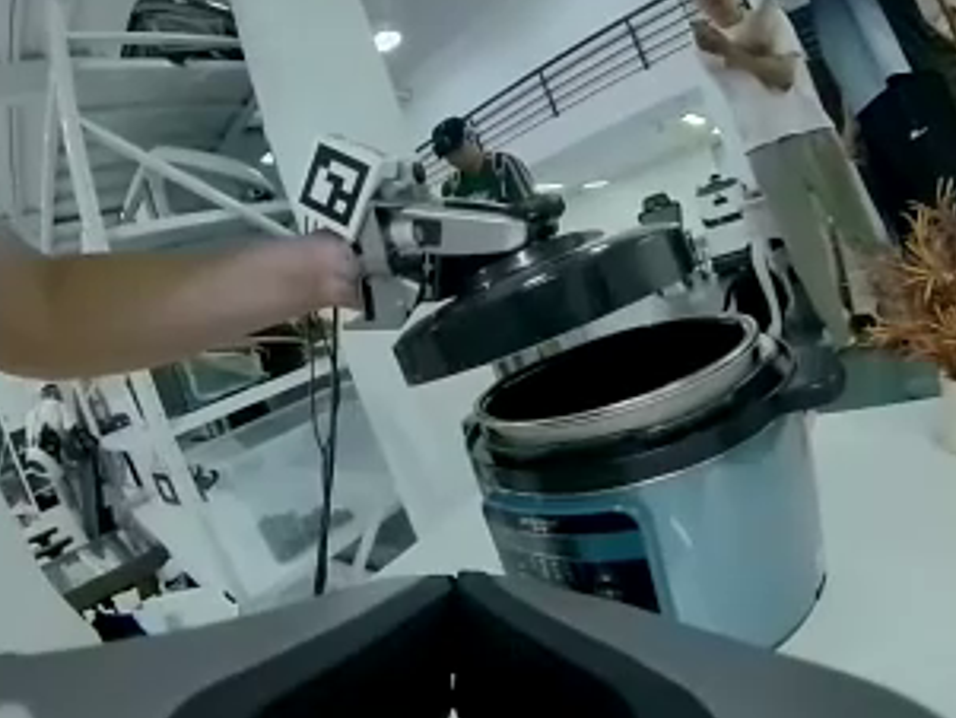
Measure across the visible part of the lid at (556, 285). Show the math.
Actual span ≈ 19.7 cm
Endpoints: (394, 352), (682, 234)
Span in pixels = √((682 - 394)² + (352 - 234)²) = 311 px
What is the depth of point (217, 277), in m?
0.388
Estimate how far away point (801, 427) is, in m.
0.261
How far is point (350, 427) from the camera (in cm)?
122.3
